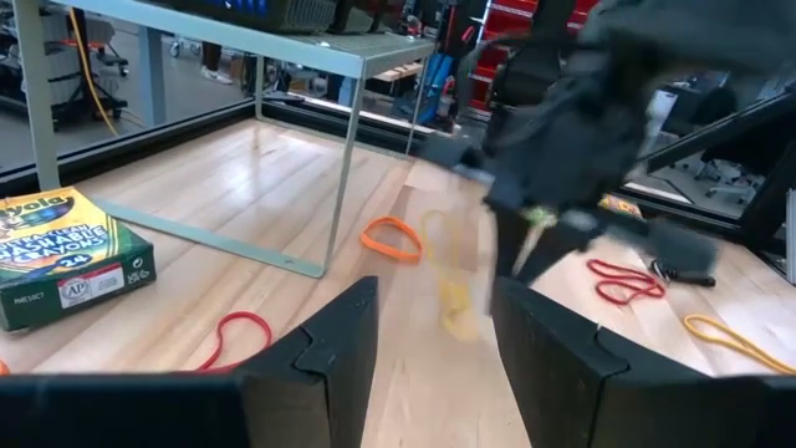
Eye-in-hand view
Judging by eye, the box at 76,260 is 21.6 centimeters from the camera.
The box at 76,260 is positioned to the gripper's left.
